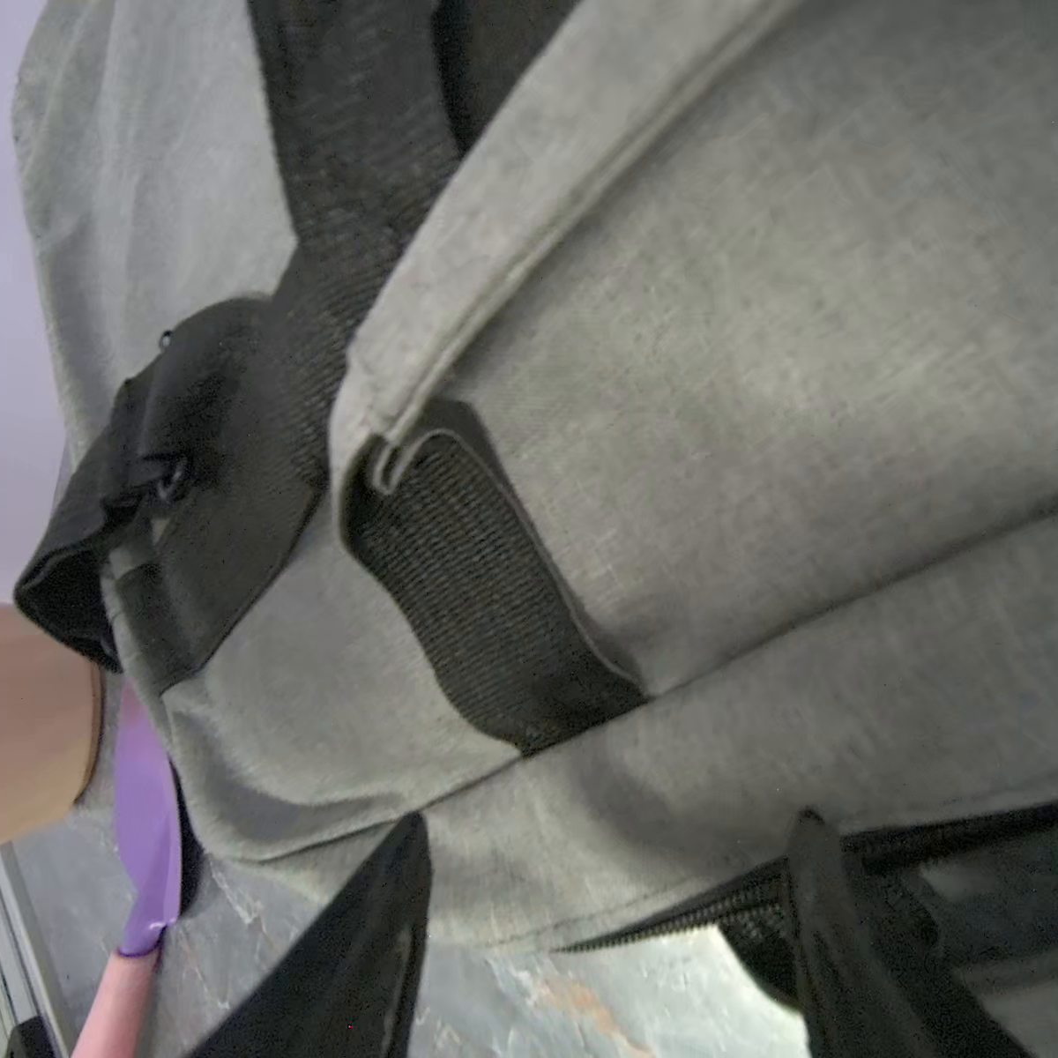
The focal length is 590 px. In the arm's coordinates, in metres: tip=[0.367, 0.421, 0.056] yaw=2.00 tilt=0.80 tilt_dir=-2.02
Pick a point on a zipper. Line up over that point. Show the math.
Zipper: pixel (668, 924)
Where the gripper would land: (624, 845)
Offset right in the picture ≈ 0.005 m
Offset up in the picture ≈ -0.013 m
Picture right, in the arm's axes = (cos(yaw), sin(yaw)) = (cos(2.00), sin(2.00)) = (-0.416, 0.909)
Picture up, in the arm's axes = (-sin(yaw), cos(yaw)) = (-0.909, -0.416)
Move = offset right × picture right + offset up × picture up = 0.005 × (-0.416, 0.909) + (-0.013) × (-0.909, -0.416) = (0.010, 0.010) m
Goal = tip + move = (0.367, 0.421) + (0.010, 0.010) = (0.377, 0.431) m
Length of the move = √(0.010² + 0.010²) = 0.014 m
Lined up before the move (within 0.02 m)? 0.014 < 0.02, so yes
